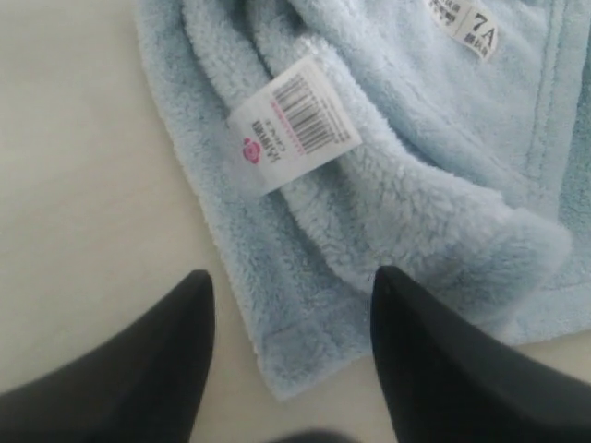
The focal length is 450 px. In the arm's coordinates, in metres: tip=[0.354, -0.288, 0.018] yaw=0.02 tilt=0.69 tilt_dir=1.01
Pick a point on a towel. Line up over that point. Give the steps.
Towel: pixel (450, 194)
Spot straight below the gripper: (265, 317)
Error right in the picture: about 0.038 m
Error up in the picture: about 0.034 m
Picture right, in the arm's axes = (cos(yaw), sin(yaw)) = (cos(0.02), sin(0.02)) = (1.000, 0.020)
Picture up, in the arm's axes = (-sin(yaw), cos(yaw)) = (-0.020, 1.000)
Move = error right * picture right + error up * picture up = 0.038 * (1.000, 0.020) + 0.034 * (-0.020, 1.000) = (0.037, 0.035) m
New position = tip + move = (0.354, -0.288) + (0.037, 0.035) = (0.391, -0.253) m
Distance to move = sqrt(0.037^2 + 0.035^2) = 0.051 m
Lined up already (within 0.02 m)? 0.051 >= 0.02, so no
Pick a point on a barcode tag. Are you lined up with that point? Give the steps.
Barcode tag: pixel (283, 134)
Spot straight below the gripper: (265, 317)
Error right in the picture: about 0.002 m
Error up in the picture: about 0.059 m
Picture right, in the arm's axes = (cos(yaw), sin(yaw)) = (cos(0.02), sin(0.02)) = (1.000, 0.020)
Picture up, in the arm's axes = (-sin(yaw), cos(yaw)) = (-0.020, 1.000)
Move = error right * picture right + error up * picture up = 0.002 * (1.000, 0.020) + 0.059 * (-0.020, 1.000) = (0.001, 0.059) m
New position = tip + move = (0.354, -0.288) + (0.001, 0.059) = (0.355, -0.229) m
Distance to move = sqrt(0.001^2 + 0.059^2) = 0.059 m
Lined up (within 0.02 m)? 0.059 >= 0.02, so no
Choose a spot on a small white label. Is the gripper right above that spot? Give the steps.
Small white label: pixel (471, 25)
Spot straight below the gripper: (265, 317)
Error right in the picture: about 0.096 m
Error up in the picture: about 0.126 m
Picture right, in the arm's axes = (cos(yaw), sin(yaw)) = (cos(0.02), sin(0.02)) = (1.000, 0.020)
Picture up, in the arm's axes = (-sin(yaw), cos(yaw)) = (-0.020, 1.000)
Move = error right * picture right + error up * picture up = 0.096 * (1.000, 0.020) + 0.126 * (-0.020, 1.000) = (0.093, 0.128) m
New position = tip + move = (0.354, -0.288) + (0.093, 0.128) = (0.447, -0.160) m
Distance to move = sqrt(0.093^2 + 0.128^2) = 0.158 m
Lined up (within 0.02 m)? 0.158 >= 0.02, so no
